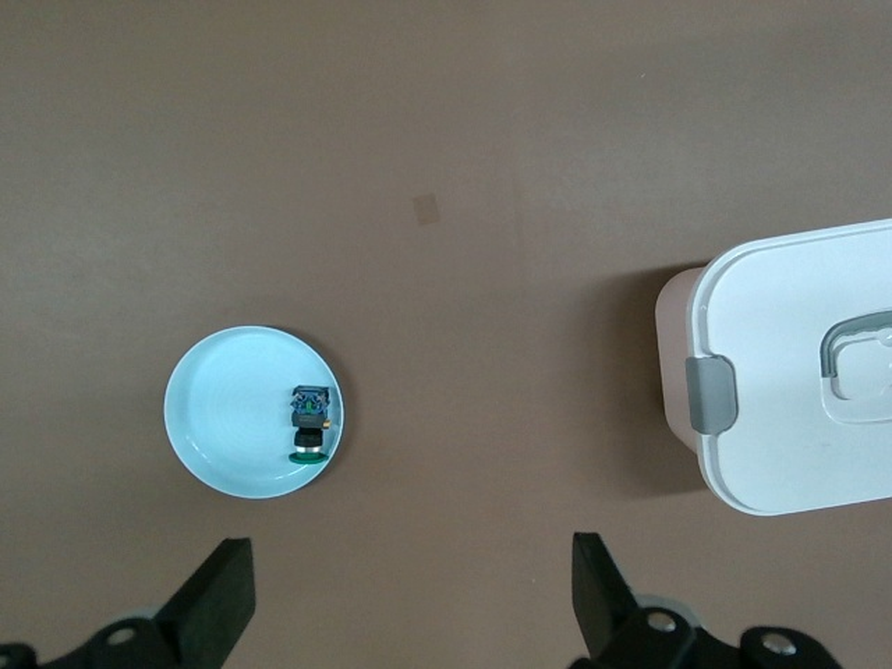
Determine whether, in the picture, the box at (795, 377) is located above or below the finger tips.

above

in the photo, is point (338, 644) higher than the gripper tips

no

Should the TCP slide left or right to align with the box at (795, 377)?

right

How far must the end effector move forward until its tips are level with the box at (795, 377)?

approx. 28.6 cm

